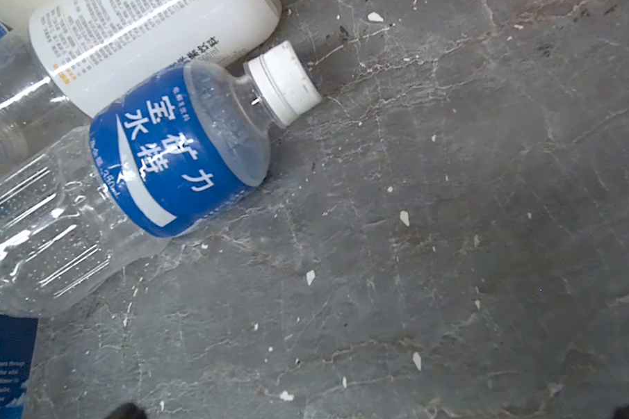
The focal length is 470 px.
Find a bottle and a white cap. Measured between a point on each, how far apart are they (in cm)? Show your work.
Bottle: pixel (181, 0), depth ≈ 21.0 cm
White cap: pixel (287, 90), depth ≈ 20.2 cm
Offset across the image ≈ 6.3 cm
Depth offset = 21.0 − 20.2 = 0.8 cm
Distance = √(offset across the image² + depth offset²) = √(6.3² + 0.8²) = 6.4 cm
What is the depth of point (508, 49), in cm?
22.7
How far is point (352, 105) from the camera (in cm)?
23.8
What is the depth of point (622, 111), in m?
0.204
